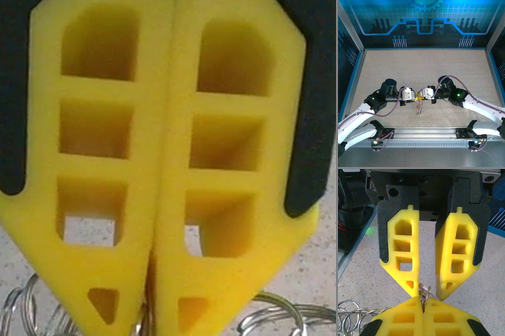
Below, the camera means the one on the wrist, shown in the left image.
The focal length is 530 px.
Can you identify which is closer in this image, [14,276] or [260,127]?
[260,127]

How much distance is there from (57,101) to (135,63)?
0.012m

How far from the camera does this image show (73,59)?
0.263 feet

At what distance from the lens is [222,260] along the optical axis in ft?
0.266

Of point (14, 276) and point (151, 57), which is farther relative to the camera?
point (14, 276)

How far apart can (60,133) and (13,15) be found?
0.058 feet

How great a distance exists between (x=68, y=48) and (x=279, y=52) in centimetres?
3.0

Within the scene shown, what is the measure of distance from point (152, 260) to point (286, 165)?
0.080ft

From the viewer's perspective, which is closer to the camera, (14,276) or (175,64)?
(175,64)

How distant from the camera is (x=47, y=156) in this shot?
0.075 meters

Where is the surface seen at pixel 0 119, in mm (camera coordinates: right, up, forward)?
(-24, 7, 74)

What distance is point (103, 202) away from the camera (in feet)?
0.280

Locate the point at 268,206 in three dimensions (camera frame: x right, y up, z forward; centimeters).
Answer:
(1.5, -0.6, 8.1)

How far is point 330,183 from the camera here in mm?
367

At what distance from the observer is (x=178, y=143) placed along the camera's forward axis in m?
0.078

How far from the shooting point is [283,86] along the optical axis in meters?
0.080

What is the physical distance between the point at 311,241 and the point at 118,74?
28.0 centimetres

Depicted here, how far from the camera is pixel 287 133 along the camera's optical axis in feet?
0.265

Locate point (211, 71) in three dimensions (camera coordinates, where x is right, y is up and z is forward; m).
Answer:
(0.007, 0.015, 0.088)

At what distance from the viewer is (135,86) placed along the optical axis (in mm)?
76
